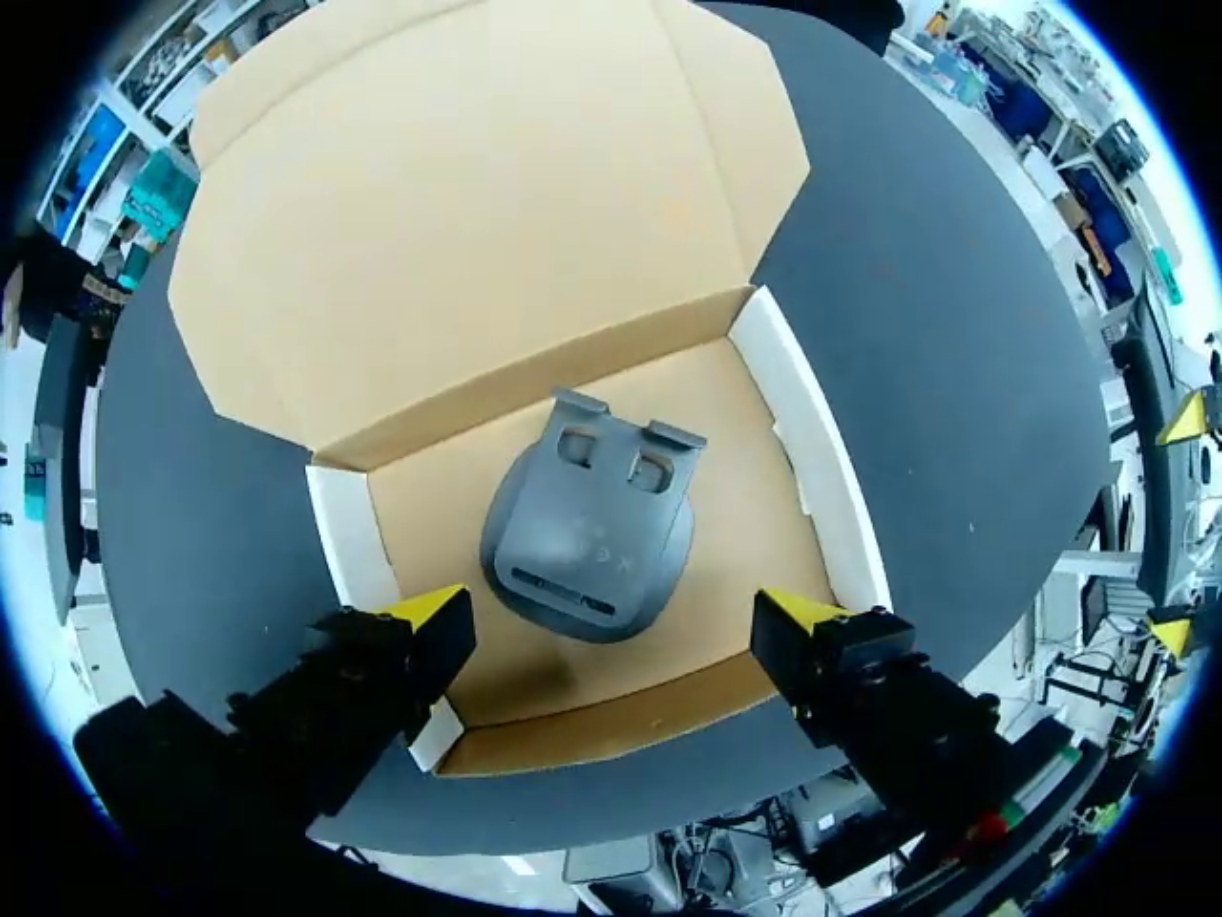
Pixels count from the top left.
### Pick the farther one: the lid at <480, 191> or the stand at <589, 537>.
stand

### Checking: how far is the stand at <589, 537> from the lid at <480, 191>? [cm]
12.4

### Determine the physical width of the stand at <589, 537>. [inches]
3.2

